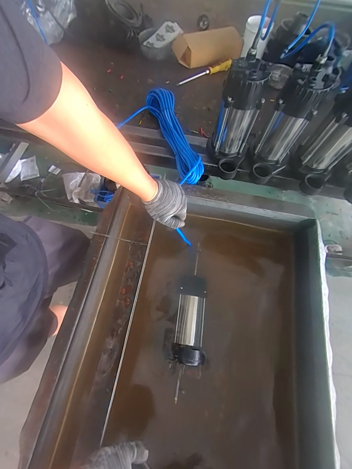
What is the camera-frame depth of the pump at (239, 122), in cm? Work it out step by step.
Edges: (254, 49), (219, 176)
Actual span across the line of sight: about 33.5 cm
Span in the image = sqrt((254 - 219)^2 + (176 - 49)^2) = 132 px
Focal length: about 200 px
Distance from the camera = focal length * actual span / span in the image = 200 * 33.5 / 132 = 50.8 cm
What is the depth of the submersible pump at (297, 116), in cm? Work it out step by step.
Edges: (330, 56), (251, 180)
Actual span across the line of sight: about 36.4 cm
Span in the image = sqrt((330 - 251)^2 + (180 - 56)^2) = 147 px
Distance from the camera = focal length * actual span / span in the image = 200 * 36.4 / 147 = 49.5 cm
